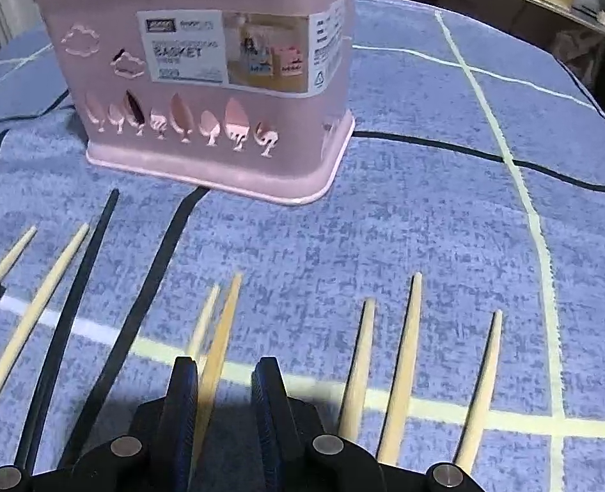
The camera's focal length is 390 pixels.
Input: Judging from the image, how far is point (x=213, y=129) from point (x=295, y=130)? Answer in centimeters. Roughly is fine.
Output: Point (x=213, y=129) and point (x=295, y=130) sit about 4 centimeters from each other.
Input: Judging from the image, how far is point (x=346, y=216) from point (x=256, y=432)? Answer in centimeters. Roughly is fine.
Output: Point (x=346, y=216) and point (x=256, y=432) sit about 10 centimeters from each other.
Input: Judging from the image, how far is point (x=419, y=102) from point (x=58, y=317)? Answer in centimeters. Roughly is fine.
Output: Point (x=419, y=102) and point (x=58, y=317) sit about 25 centimeters from each other.
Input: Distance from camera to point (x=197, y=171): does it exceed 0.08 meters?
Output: Yes
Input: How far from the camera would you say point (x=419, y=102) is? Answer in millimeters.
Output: Relative to the camera, point (x=419, y=102) sits at a depth of 255 millimeters.
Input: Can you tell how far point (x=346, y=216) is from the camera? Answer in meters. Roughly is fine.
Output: The camera is separated from point (x=346, y=216) by 0.17 meters.
